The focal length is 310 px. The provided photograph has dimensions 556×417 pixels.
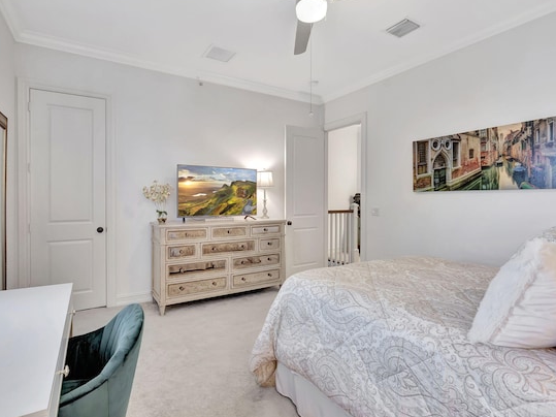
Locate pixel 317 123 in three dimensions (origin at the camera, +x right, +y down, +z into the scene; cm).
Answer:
(61, -135, 490)

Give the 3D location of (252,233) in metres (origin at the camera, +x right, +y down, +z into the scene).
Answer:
(-0.33, 0.31, 3.77)

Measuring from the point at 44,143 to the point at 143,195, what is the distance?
1.08 meters

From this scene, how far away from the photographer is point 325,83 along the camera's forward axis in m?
4.27

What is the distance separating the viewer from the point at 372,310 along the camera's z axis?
1.44 m

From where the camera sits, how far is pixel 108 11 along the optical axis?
2.54 metres

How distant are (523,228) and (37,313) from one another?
138 inches

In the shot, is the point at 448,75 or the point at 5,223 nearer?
the point at 5,223

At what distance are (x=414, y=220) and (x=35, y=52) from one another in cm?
439

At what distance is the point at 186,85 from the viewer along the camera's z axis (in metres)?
3.74

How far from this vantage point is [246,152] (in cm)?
423

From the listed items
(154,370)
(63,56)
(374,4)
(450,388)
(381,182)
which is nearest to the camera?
(450,388)

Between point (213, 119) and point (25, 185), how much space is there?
217 cm

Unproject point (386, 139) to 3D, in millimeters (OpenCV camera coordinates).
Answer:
(1353, -865, 3931)

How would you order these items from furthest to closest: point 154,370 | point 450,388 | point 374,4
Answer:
point 374,4, point 154,370, point 450,388

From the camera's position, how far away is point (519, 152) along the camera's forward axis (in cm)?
282

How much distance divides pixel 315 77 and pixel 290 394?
12.0 ft

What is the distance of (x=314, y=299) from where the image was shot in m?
1.70

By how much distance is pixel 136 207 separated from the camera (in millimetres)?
3452

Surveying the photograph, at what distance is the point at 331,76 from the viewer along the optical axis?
13.3ft

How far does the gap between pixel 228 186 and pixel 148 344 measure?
208cm

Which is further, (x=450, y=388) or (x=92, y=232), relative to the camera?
(x=92, y=232)

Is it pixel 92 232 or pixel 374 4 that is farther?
pixel 92 232
